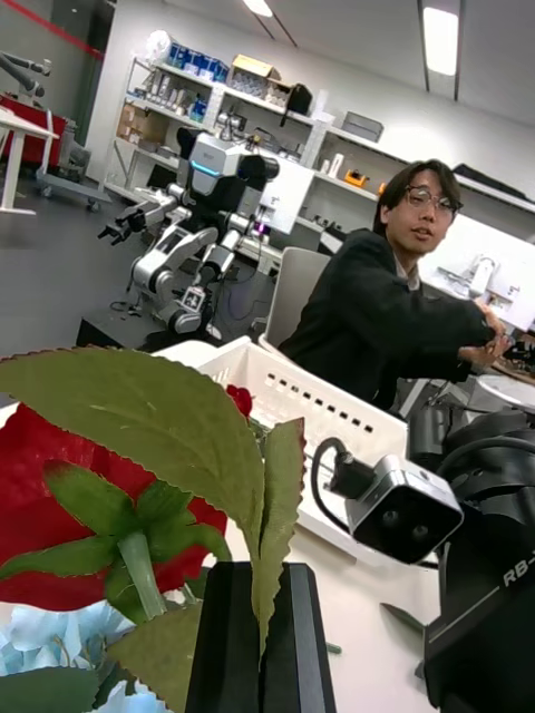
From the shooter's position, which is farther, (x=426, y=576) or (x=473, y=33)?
(x=473, y=33)

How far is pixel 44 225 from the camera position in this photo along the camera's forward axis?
4.04 meters

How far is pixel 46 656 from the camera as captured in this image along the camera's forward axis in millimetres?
289

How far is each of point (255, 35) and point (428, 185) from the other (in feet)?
18.62

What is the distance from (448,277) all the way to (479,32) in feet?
8.60

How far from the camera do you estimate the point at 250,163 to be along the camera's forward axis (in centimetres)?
195.8

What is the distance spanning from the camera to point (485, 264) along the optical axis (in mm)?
2318

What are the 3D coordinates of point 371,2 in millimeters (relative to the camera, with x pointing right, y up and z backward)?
(940, 3131, -3811)

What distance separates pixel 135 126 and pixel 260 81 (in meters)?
1.87

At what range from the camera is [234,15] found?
17.072 feet

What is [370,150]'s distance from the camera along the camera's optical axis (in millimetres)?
5296

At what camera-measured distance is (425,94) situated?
5055 millimetres

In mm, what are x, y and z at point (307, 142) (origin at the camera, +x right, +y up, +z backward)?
(523, 2685, -5426)

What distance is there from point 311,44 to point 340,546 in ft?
19.83

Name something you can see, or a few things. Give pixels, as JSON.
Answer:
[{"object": "red flowers", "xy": [46, 500]}]

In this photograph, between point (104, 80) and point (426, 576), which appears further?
point (104, 80)

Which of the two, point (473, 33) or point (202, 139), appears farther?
point (473, 33)

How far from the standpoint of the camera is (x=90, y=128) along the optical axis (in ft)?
21.05
